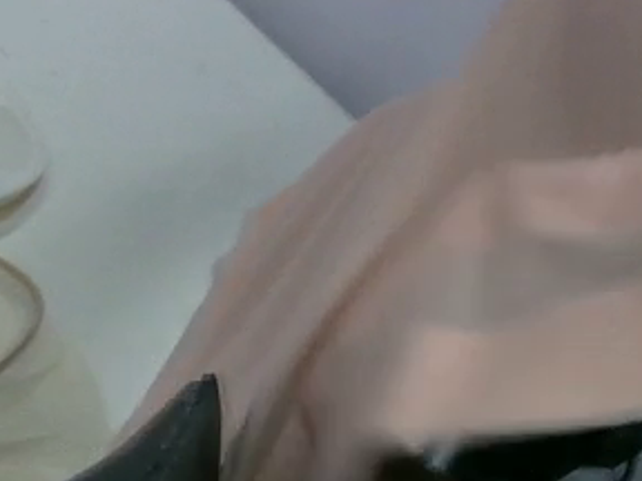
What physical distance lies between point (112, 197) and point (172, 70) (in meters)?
0.18

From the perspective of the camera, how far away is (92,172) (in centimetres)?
59.3

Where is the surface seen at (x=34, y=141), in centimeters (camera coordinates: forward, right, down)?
(57.9, -18.9, -6.5)

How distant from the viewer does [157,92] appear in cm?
69.5

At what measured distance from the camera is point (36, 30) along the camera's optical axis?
0.66m

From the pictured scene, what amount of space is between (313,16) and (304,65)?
0.05 m

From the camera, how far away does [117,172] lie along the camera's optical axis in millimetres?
608

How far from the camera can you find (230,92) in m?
0.76

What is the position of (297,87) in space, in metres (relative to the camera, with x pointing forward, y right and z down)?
(0.827, -0.022, -0.142)

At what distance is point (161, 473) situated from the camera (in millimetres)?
106

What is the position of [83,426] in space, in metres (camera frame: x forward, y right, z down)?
(0.458, -0.127, 0.099)

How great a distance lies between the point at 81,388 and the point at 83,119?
0.760ft

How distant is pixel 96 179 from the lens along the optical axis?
23.26 inches

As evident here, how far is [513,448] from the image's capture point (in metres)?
0.58

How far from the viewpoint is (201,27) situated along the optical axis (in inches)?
31.42
